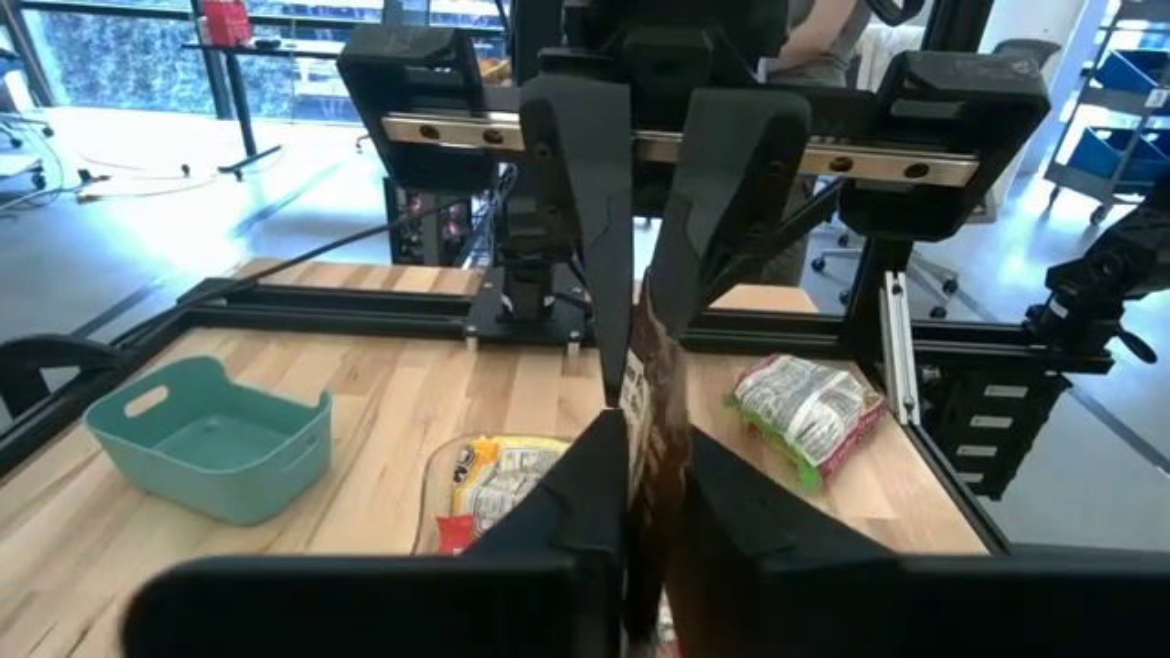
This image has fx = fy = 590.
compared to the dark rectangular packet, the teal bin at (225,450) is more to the left in this shot.
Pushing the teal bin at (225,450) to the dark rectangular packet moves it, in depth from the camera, closer
